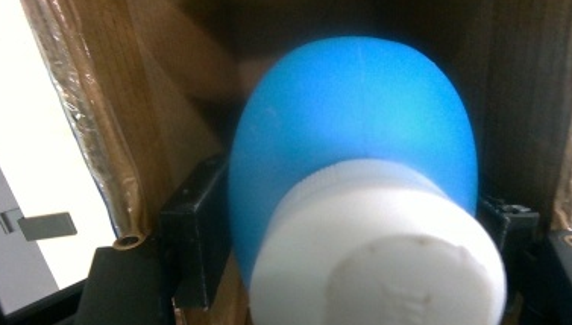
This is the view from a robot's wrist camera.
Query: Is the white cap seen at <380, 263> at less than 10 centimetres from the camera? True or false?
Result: True
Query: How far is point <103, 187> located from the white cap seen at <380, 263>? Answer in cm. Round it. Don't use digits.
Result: Six centimetres
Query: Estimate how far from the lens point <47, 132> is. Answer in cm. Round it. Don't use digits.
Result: Twenty-six centimetres
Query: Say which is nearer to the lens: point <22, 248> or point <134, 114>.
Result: Point <134, 114>
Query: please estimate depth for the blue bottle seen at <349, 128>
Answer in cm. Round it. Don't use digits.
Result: Eight centimetres
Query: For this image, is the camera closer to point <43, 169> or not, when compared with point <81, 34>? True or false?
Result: False
